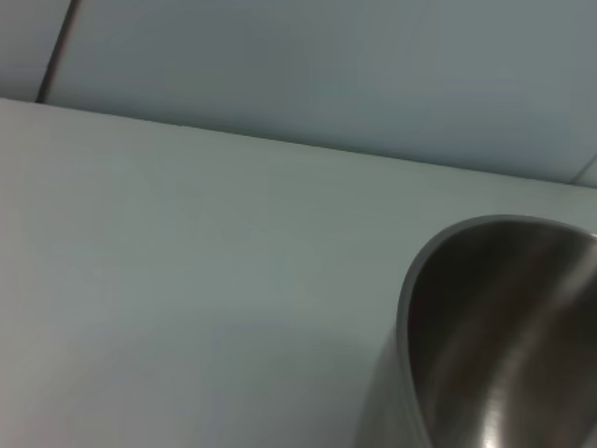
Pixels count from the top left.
1. Could you tell me how far apart the spot at [577, 397] and the spot at [300, 112] really are? No need to be exact.
21 centimetres.
2. quick check: the spot at [577, 397] or the spot at [525, 78] closer to cam?
The spot at [577, 397].
3. Find the distance between the spot at [177, 61] and the camera. No need to be exact.
40 centimetres.
4. Guess how far the spot at [128, 212] is from the lens. No need to be exact.
35 centimetres.
5. How far does the camera sit from the spot at [433, 193]? No need to be exact.
50 centimetres.
6. please estimate depth for the spot at [300, 112]
No need to be exact.
46 centimetres.
7. What's the range from the camera to the spot at [251, 371]? No need to be exact.
31 centimetres.
8. Let me check the distance from the spot at [177, 61] to the spot at [251, 371]. No need to be exact.
17 centimetres.
